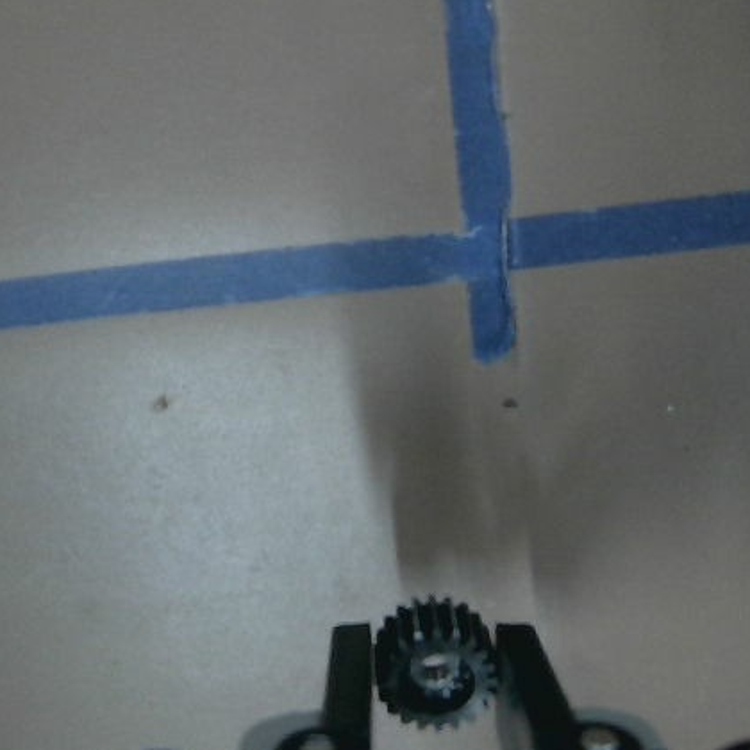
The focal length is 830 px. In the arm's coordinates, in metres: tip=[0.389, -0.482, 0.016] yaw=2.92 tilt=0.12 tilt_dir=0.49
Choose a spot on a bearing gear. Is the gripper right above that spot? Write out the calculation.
Bearing gear: pixel (436, 675)
Spot straight below the gripper: (434, 681)
Error right in the image ≈ 0.000 m
Error up in the image ≈ 0.008 m
Image right, in the arm's axes = (cos(yaw), sin(yaw)) = (cos(2.92), sin(2.92)) = (-0.976, 0.220)
Image up, in the arm's axes = (-sin(yaw), cos(yaw)) = (-0.220, -0.976)
Move = error right × image right + error up × image up = 0.000 × (-0.976, 0.220) + 0.008 × (-0.220, -0.976) = (-0.002, -0.008) m
Target = tip + move = (0.389, -0.482) + (-0.002, -0.008) = (0.387, -0.490) m
Distance to move = √((-0.002)² + (-0.008)²) = 0.008 m
Lined up (within 0.02 m)? 0.008 < 0.02, so yes
